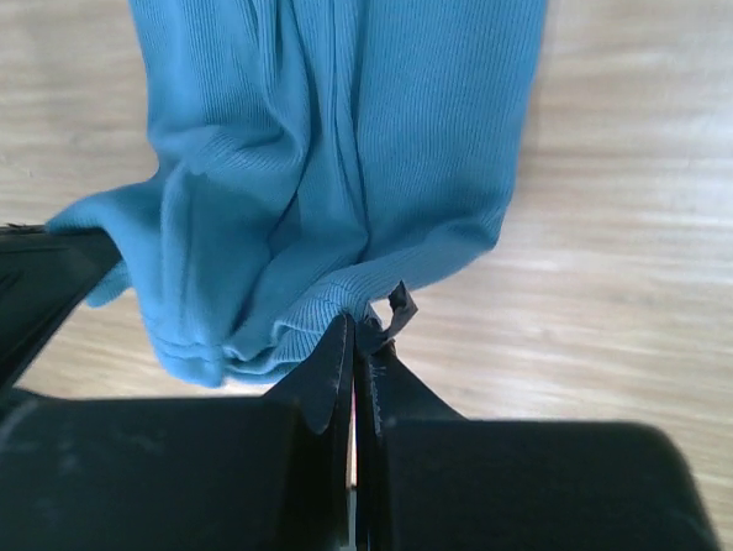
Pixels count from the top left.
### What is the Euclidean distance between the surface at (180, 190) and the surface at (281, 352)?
About 6.9 cm

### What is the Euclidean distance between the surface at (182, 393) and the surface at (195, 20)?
About 23.7 cm

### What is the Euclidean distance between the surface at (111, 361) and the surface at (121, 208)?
About 20.9 cm

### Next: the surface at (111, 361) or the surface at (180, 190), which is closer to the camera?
The surface at (180, 190)

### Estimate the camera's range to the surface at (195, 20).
About 18.6 cm

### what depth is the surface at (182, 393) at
About 32.8 cm

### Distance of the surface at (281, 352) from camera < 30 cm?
Yes

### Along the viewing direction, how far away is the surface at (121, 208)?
About 17.8 cm

